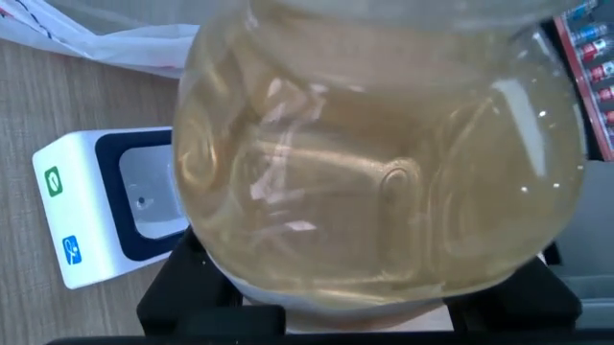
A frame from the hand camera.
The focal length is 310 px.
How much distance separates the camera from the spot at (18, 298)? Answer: about 7.5 inches
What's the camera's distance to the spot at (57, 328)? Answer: about 7.9 inches
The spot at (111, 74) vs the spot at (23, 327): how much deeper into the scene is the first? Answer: about 3.4 inches
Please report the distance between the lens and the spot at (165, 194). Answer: about 8.8 inches
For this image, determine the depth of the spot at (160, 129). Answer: about 9.2 inches
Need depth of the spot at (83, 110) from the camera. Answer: about 9.8 inches
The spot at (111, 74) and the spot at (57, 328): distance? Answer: about 8.0 inches
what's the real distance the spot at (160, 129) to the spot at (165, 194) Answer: about 1.9 inches
